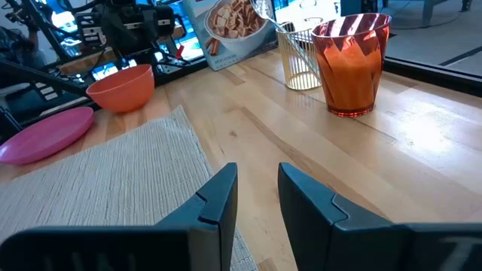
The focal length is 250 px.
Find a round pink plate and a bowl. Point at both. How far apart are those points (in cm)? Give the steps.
Round pink plate: at (54, 132), depth ≈ 55.3 cm
Bowl: at (121, 92), depth ≈ 50.7 cm
Difference across the image ≈ 19.6 cm
Depth difference = 55.3 − 50.7 = 4.6 cm
Total distance = √(difference across the image² + depth difference²) = √(19.6² + 4.6²) = 20.1 cm
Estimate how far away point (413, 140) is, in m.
0.274
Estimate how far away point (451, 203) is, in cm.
20.5
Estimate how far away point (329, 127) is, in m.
0.333
